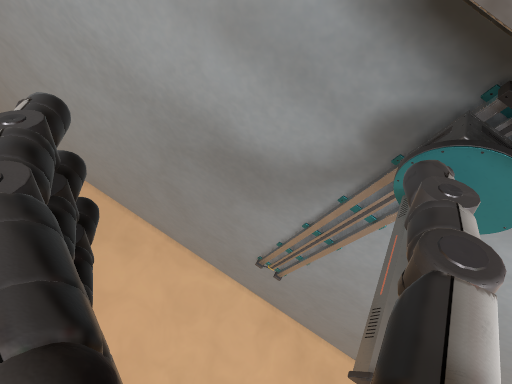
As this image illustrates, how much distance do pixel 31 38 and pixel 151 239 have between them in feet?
6.991

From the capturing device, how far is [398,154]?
1.420 m

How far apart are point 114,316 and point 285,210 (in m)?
2.128

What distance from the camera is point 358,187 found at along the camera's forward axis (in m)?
1.683

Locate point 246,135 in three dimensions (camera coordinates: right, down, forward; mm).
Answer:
(-53, -315, 1793)

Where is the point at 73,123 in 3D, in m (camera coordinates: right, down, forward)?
(-1.519, -0.570, 2.678)

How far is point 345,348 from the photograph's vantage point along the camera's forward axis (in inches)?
142.39

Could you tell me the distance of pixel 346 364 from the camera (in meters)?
3.704

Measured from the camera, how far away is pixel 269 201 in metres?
2.167

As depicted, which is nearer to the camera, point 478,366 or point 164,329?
point 478,366

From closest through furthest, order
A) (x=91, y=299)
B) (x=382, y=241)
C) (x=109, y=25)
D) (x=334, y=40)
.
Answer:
(x=91, y=299), (x=334, y=40), (x=109, y=25), (x=382, y=241)

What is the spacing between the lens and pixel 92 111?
238.9cm

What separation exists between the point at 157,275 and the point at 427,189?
11.755 ft

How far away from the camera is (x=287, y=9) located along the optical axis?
1.186 m

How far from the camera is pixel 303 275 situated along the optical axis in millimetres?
2753

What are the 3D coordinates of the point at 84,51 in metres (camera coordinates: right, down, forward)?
(-1.022, -0.837, 1.917)

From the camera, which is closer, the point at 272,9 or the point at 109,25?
the point at 272,9

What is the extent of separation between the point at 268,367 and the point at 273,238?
5.673 ft

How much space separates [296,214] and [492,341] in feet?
6.811

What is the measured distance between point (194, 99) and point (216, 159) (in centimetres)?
44.6

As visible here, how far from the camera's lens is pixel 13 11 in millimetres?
1954

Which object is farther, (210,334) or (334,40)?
(210,334)

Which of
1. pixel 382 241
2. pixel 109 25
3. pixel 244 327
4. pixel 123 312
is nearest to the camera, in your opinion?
pixel 109 25
